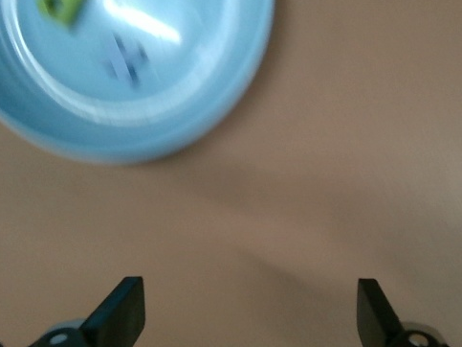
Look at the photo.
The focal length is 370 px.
Query: What lateral offset do the fingertips have to make up to be aligned with the blue plate at pixel <116, 39> in mm? A rough figure will do. Digits only. Use signs: + is left.
Result: 89
Query: I'm the arm. In my wrist camera, how far is the blue plate at pixel <116, 39> above or below where I'm pointing in mm? A rough figure will do. Digits only. Positive means up.
Result: 131
Query: Determine if the end effector, advanced 50 millimetres along its pointing direction, would still be short of the blue plate at pixel <116, 39>. Reply YES or NO.
Result: YES
